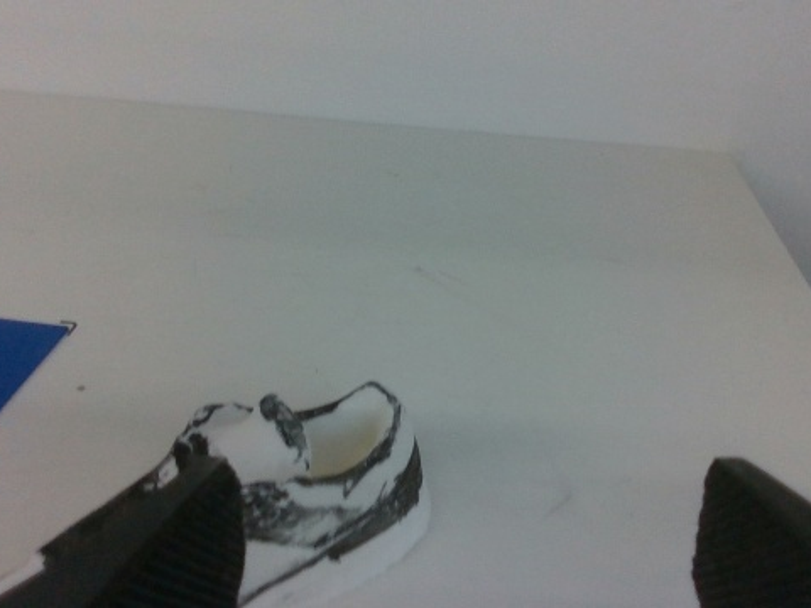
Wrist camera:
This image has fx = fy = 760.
Prompt: you're the gripper. is the shoe less than 6 centimetres from your fingertips? True or false?
Response: False.

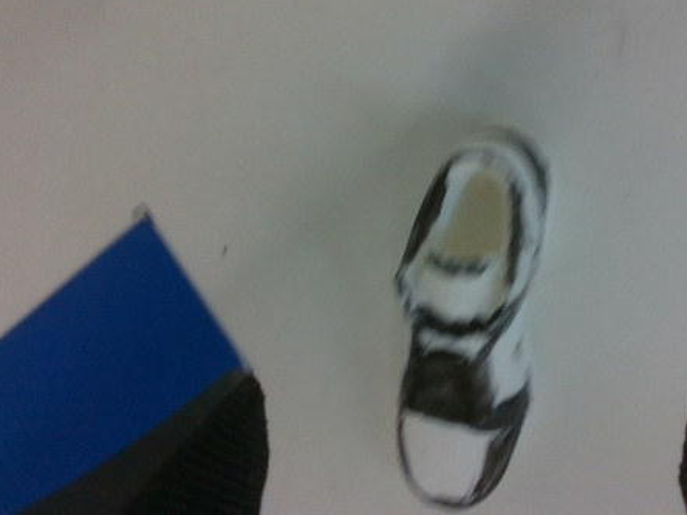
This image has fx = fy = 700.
Prompt: you're the gripper. is the shoe at (472, 293) less than 7.1 centimetres from your fingertips? True or false?
Response: False.

